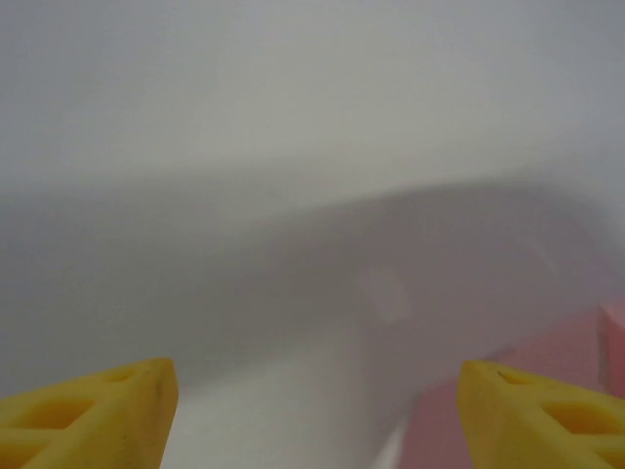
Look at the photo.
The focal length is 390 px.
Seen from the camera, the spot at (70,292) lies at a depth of 5.6 inches.
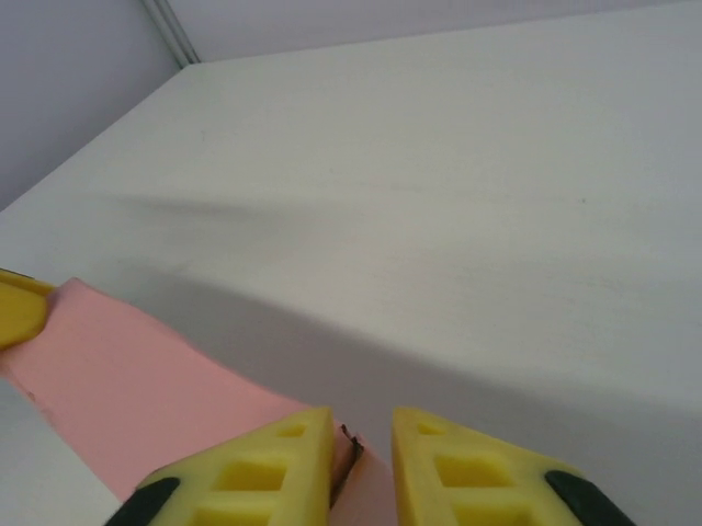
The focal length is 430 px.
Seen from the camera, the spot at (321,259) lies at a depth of 11.1 inches.
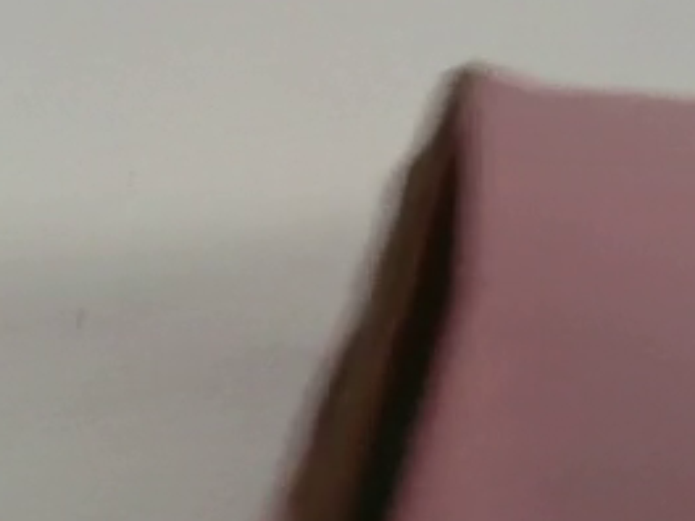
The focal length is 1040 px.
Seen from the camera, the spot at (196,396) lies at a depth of 6.8 inches.
